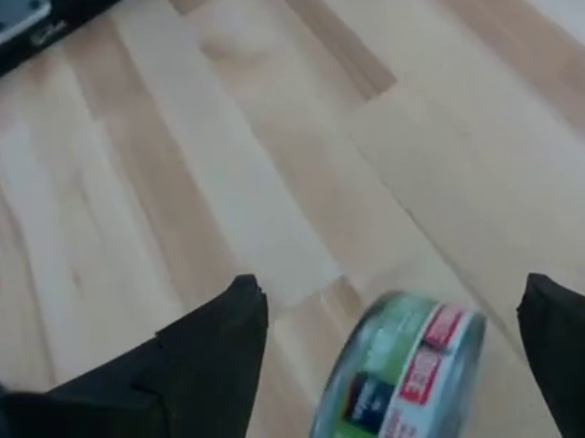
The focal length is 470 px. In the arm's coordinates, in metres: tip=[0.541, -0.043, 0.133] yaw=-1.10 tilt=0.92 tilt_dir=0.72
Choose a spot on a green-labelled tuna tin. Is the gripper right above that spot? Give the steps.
Green-labelled tuna tin: pixel (391, 415)
Spot straight below the gripper: (412, 332)
Error right in the image: about -0.006 m
Error up in the image: about -0.021 m
Image right, in the arm's axes = (cos(yaw), sin(yaw)) = (cos(-1.10), sin(-1.10)) = (0.454, -0.891)
Image up, in the arm's axes = (-sin(yaw), cos(yaw)) = (0.891, 0.454)
Move = error right * image right + error up * image up = -0.006 * (0.454, -0.891) + (-0.021) * (0.891, 0.454) = (-0.021, -0.004) m
Target = tip + move = (0.541, -0.043) + (-0.021, -0.004) = (0.520, -0.047) m
Distance to move = sqrt((-0.021)^2 + (-0.004)^2) = 0.021 m
Lined up (within 0.02 m)? 0.021 >= 0.02, so no
